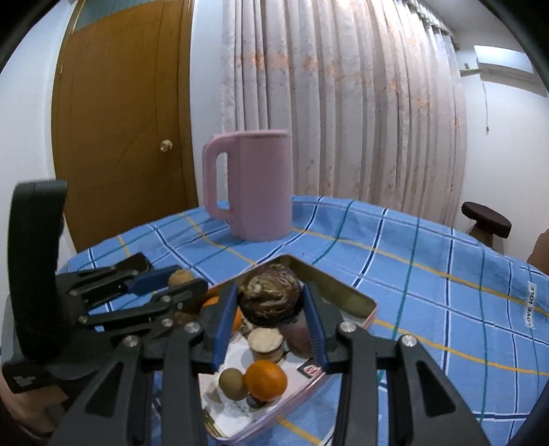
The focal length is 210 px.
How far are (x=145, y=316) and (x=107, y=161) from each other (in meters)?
1.02

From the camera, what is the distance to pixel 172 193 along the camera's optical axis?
3.273 feet

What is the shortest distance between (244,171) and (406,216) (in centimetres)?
33.4

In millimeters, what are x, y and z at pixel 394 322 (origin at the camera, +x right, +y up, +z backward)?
(158, -109, -211)

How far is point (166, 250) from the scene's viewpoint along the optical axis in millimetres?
376

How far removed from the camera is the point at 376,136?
3.663 feet

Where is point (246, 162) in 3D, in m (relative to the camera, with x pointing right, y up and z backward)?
(-0.039, 0.131, -0.363)

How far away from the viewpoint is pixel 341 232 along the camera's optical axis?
16.04 inches

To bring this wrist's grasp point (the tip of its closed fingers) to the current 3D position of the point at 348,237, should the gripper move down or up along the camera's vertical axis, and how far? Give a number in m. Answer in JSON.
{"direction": "up", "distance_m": 0.031}

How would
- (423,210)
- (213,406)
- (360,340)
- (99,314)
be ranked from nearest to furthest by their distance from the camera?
1. (360,340)
2. (99,314)
3. (213,406)
4. (423,210)

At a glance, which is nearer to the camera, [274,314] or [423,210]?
[274,314]

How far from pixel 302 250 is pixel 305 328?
0.684ft

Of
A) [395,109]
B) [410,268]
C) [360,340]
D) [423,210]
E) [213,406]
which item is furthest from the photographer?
[423,210]

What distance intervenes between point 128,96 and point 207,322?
1.11 m

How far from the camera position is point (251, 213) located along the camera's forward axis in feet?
1.32

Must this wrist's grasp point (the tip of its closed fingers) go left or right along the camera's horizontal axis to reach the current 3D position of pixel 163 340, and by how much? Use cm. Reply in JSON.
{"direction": "left", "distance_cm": 4.5}

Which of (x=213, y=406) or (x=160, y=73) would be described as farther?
(x=160, y=73)

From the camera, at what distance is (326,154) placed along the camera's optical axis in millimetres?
1090

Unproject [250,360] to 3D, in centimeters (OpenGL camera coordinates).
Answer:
(-1.8, -12.8, -18.6)

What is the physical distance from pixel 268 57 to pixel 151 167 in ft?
2.61

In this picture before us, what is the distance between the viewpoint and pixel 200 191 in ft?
3.45

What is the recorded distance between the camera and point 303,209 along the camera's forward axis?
49.2cm

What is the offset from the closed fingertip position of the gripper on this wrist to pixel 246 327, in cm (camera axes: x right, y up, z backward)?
(-2.6, -7.0, -9.7)

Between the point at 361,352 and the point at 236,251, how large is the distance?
13.17 inches

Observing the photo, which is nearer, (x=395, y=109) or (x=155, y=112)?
(x=155, y=112)

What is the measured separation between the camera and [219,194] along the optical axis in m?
0.98

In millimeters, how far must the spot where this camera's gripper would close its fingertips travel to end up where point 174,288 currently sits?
73
